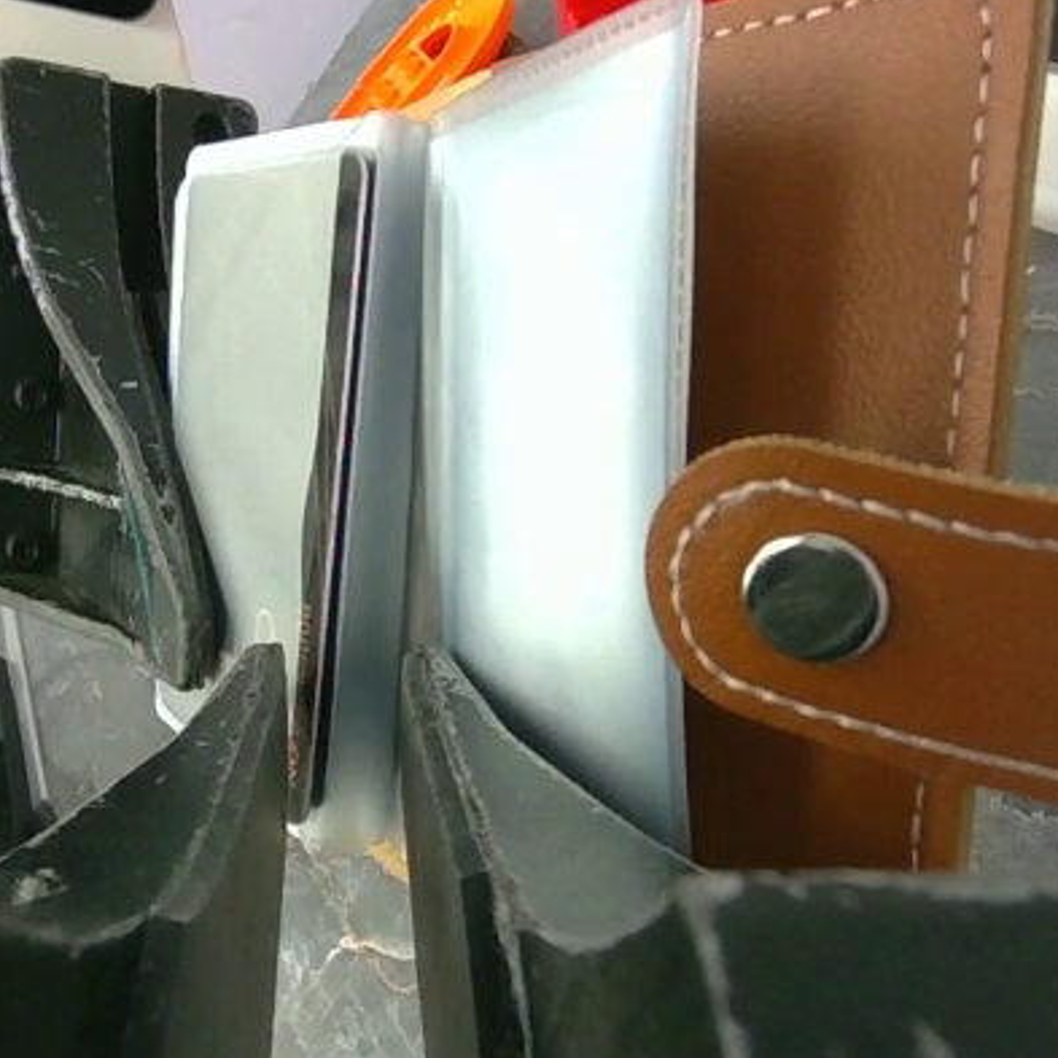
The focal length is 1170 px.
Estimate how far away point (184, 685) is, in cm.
17.4
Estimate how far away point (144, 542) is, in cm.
18.3
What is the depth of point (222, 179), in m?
0.17
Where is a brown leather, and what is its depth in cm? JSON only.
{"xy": [1024, 685], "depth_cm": 8.5}
